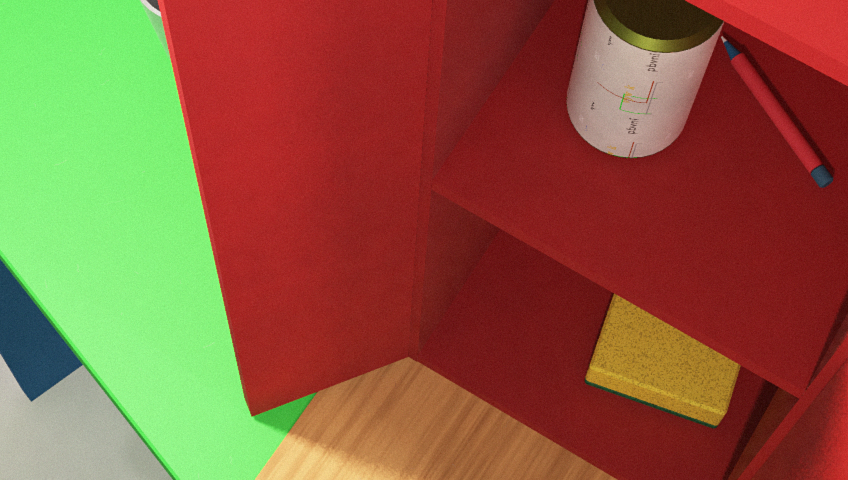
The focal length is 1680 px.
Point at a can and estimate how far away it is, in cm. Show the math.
Position in the image: (638, 73)
Edges: (574, 60), (697, 89)
Span in pixels = √((697 - 574)² + (89 - 60)²) = 126 px
Physical span ≈ 6.4 cm
Depth = focal length × physical span / span in pixels = 1680 × 6.4 / 126 = 85.3 cm
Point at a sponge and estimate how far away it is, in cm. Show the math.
Position in the image: (660, 366)
Edges: (598, 338), (733, 386)
Span in pixels = √((733 - 598)² + (386 - 338)²) = 143 px
Physical span ≈ 9.5 cm
Depth = focal length × physical span / span in pixels = 1680 × 9.5 / 143 = 111.6 cm
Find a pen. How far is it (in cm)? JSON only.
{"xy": [779, 116], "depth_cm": 90.3}
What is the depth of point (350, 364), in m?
1.12
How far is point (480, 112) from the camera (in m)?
0.91
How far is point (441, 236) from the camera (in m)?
1.00
